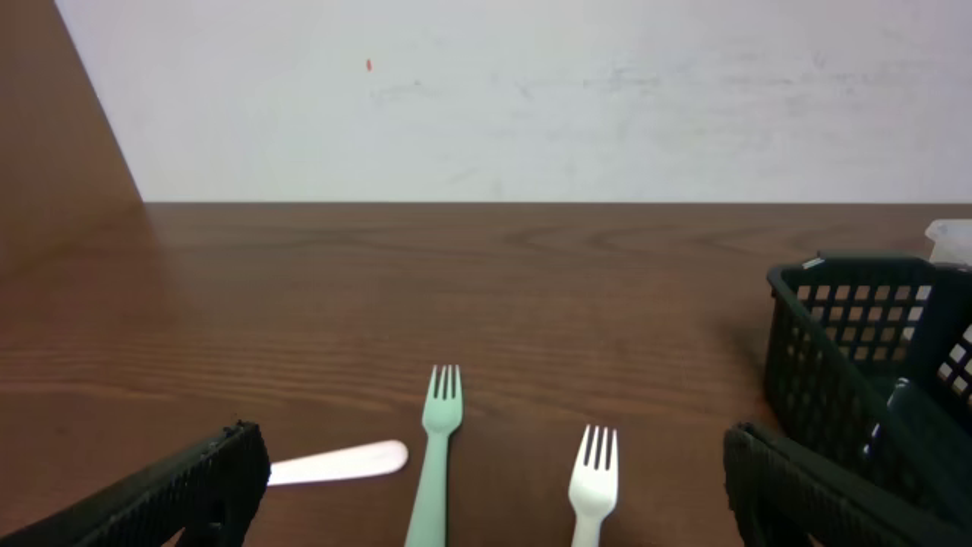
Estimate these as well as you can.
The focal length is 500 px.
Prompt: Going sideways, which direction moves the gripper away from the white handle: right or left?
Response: Right.

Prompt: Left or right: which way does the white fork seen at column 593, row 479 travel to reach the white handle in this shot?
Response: Left.

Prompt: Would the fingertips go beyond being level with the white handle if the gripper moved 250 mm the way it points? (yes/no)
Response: Yes.

